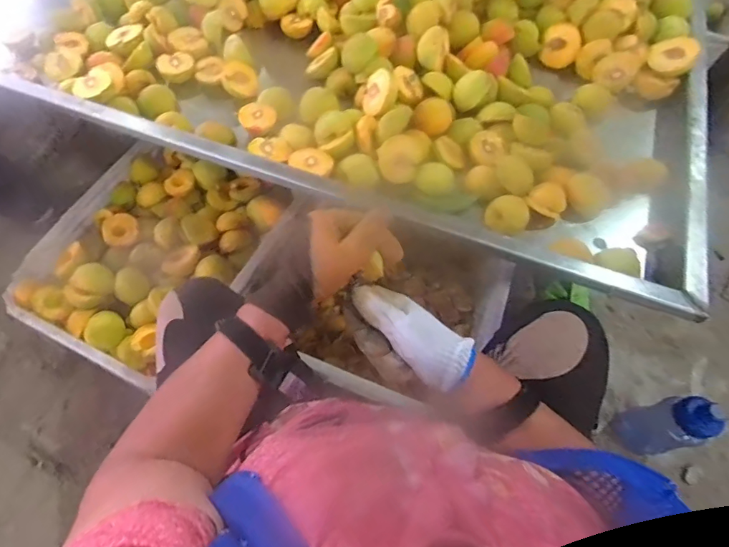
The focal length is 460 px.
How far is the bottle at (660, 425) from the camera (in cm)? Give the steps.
Opposite edges: (610, 436), (722, 411)
Physical size ≈ 19.5 cm
Size in the image = √((722 − 610)² + (436 − 411)²) = 115 px
Distance from the camera = focal length × physical size ÷ size in the image = 460 × 19.5 ÷ 115 = 78.0 cm
